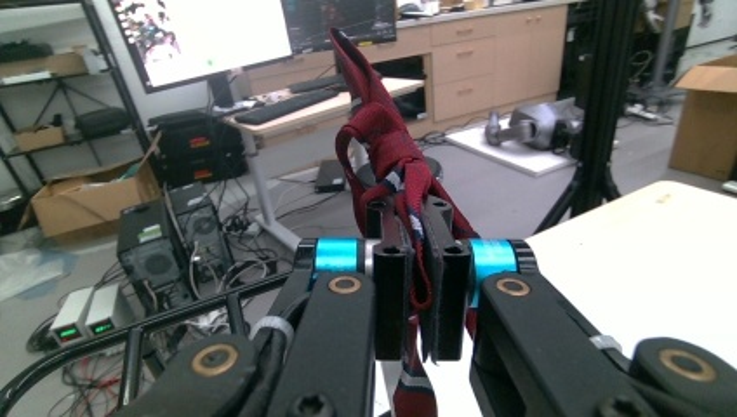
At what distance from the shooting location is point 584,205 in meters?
1.421

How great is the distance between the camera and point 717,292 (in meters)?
0.398

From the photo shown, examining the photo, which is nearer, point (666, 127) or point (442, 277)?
point (442, 277)

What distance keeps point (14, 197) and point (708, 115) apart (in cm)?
386.0

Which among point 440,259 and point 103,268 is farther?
point 103,268

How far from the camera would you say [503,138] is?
2.507 meters

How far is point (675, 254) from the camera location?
45.8cm

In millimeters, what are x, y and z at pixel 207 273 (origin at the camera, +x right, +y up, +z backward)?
(-668, -270, -1560)

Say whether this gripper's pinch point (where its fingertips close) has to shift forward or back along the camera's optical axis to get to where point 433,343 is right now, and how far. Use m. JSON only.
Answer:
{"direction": "back", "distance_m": 0.024}

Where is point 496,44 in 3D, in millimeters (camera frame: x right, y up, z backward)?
(994, 1282, -2932)

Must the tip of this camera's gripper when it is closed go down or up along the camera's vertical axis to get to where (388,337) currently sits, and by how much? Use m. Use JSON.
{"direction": "down", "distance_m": 0.022}

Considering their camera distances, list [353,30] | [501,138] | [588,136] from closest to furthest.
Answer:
[588,136], [353,30], [501,138]

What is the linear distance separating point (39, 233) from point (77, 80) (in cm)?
101.6

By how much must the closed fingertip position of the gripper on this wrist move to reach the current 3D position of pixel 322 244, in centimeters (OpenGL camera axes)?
(-2.0, -0.1, 2.6)

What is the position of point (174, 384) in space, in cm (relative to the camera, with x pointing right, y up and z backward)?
(-2.6, -2.4, -5.0)

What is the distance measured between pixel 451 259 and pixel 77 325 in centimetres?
161.0

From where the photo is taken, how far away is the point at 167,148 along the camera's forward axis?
2.460m

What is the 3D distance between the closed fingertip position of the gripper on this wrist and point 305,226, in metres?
1.897

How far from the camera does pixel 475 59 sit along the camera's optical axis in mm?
2916

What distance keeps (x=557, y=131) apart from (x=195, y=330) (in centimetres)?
220.6

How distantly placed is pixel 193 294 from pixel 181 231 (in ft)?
0.848

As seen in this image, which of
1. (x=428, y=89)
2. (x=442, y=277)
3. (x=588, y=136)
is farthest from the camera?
(x=428, y=89)

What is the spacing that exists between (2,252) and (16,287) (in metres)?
0.529

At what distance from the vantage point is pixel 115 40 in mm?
2420

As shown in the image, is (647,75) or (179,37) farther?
(647,75)

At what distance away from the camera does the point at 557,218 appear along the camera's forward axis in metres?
1.445

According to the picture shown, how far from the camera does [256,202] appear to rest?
87.28 inches
